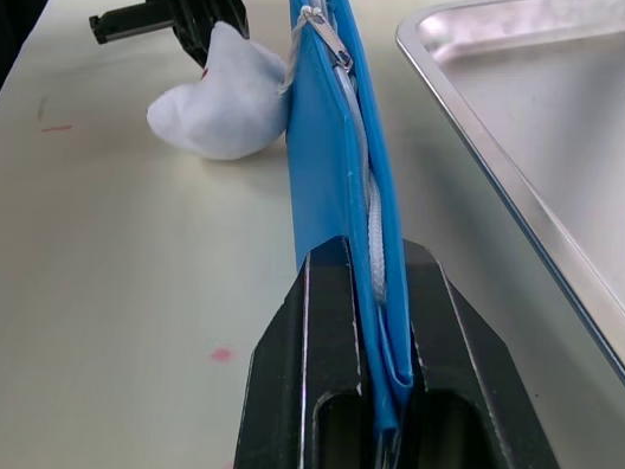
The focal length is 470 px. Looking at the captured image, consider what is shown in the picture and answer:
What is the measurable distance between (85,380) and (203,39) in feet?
0.50

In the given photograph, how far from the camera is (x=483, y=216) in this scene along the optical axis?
18.0cm

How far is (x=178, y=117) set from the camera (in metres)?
0.19

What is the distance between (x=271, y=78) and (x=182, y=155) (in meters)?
0.07

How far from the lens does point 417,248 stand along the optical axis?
0.277 feet

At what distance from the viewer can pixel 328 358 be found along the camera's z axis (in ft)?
0.20

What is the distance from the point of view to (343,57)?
0.362ft

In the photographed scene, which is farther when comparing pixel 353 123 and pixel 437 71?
pixel 437 71

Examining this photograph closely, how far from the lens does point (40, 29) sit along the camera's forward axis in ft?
1.23

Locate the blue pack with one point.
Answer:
(333, 178)

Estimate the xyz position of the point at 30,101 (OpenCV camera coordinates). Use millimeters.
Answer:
(-176, -83, 287)

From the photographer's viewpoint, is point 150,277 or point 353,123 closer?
point 353,123

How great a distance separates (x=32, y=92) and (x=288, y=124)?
0.20 m

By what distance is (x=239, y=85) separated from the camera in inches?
7.12

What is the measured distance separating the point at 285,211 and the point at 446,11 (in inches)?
6.37

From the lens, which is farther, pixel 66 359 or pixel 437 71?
pixel 437 71

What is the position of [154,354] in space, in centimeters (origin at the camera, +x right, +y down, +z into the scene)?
(-5.2, 3.9, 15.5)

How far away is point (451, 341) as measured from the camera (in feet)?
0.21
